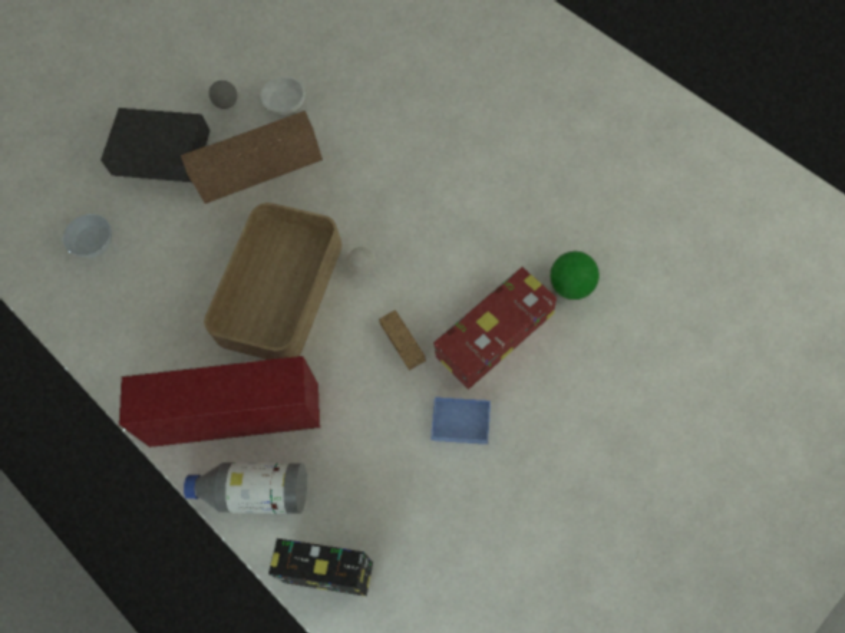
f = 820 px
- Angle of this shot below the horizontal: 65°
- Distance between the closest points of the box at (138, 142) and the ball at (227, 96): 3.3 cm
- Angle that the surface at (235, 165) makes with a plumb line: 1°
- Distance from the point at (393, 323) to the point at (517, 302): 16.8 cm
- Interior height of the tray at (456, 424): 1.1 cm
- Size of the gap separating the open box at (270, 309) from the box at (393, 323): 9.1 cm
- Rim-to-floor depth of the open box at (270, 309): 4.0 cm
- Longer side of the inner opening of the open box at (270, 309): 20.3 cm
